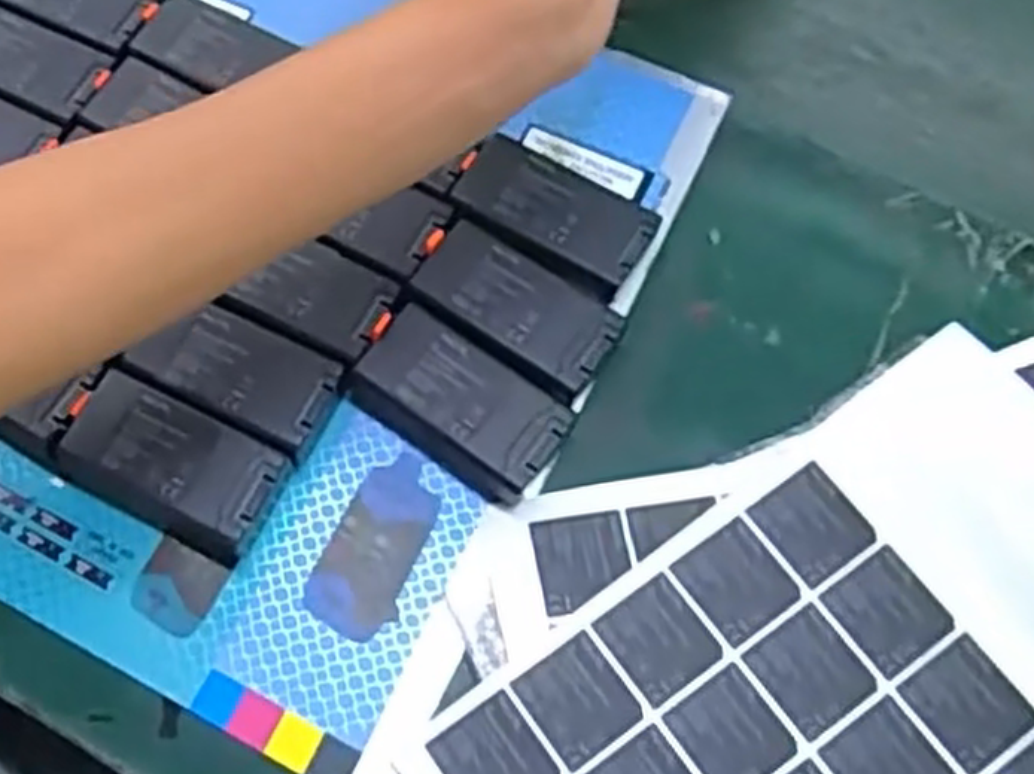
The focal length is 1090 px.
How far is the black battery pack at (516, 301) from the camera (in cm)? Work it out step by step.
Edge pixels: (432, 254), (602, 362)
True span ≈ 9.0 cm
Apparent span = sqrt((602 - 432)^2 + (362 - 254)^2) = 201 px
Distance = focal length * true span / apparent span = 1090 * 9.0 / 201 = 48.8 cm
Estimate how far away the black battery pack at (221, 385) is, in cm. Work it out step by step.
Edge pixels: (129, 348), (311, 442)
True span ≈ 8.9 cm
Apparent span = sqrt((311 - 129)^2 + (442 - 348)^2) = 205 px
Distance = focal length * true span / apparent span = 1090 * 8.9 / 205 = 47.3 cm
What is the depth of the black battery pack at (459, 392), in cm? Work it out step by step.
Edge pixels: (375, 342), (548, 466)
True span ≈ 9.1 cm
Apparent span = sqrt((548 - 375)^2 + (466 - 342)^2) = 213 px
Distance = focal length * true span / apparent span = 1090 * 9.1 / 213 = 46.6 cm
